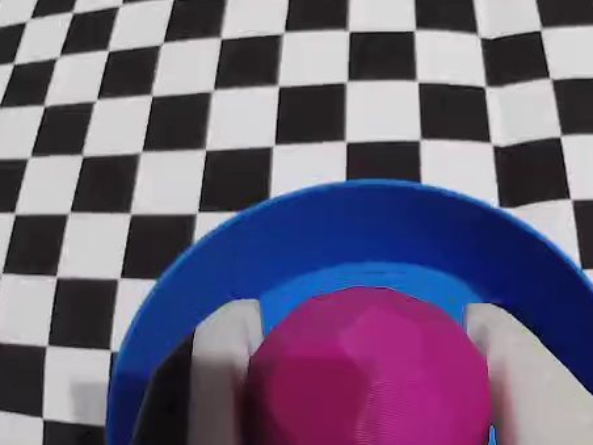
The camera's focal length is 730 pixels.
Tell me the distance from the viewpoint to the ball at (373, 403).
A. 8.5 inches B. 3.1 inches C. 5.2 inches
B. 3.1 inches
Tell me the distance from the viewpoint to pixel (520, 293).
A. 6.1 inches B. 3.0 inches
A. 6.1 inches
Tell me the distance from the viewpoint to pixel (499, 188).
A. 1.4 inches B. 7.4 inches C. 4.2 inches D. 2.4 inches
B. 7.4 inches
Tell me the distance from the viewpoint to pixel (591, 160).
A. 3.5 inches B. 7.2 inches
B. 7.2 inches
